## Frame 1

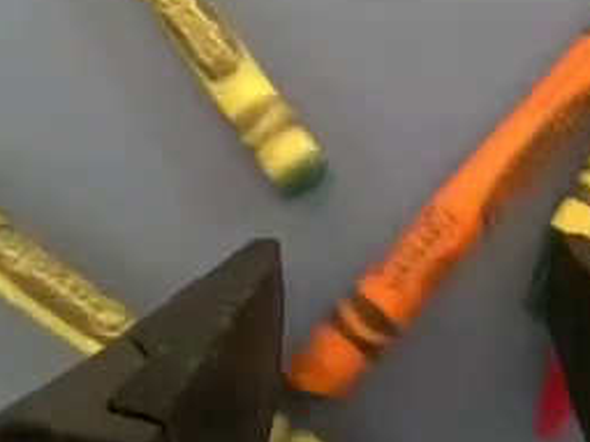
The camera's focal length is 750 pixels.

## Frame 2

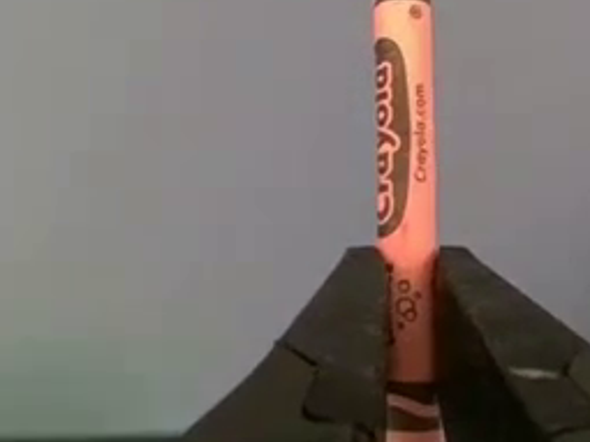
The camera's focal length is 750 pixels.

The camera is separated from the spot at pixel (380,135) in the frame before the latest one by 0.119 meters.
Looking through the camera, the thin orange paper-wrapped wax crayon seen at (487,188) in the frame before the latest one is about 0.111 meters away.
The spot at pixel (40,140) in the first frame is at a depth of 0.121 meters.
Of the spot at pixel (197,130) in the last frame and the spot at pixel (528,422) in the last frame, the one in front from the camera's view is the spot at pixel (528,422) in the last frame.
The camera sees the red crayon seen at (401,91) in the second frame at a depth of 0.107 meters.
